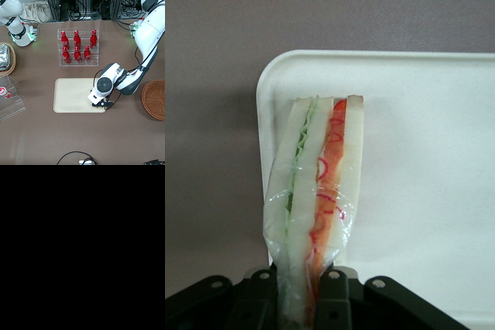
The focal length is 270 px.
depth at the sandwich at x=314, y=185: 14 cm
estimated depth of the cream tray at x=449, y=172: 22 cm
estimated depth of the spot at x=261, y=26: 19 cm
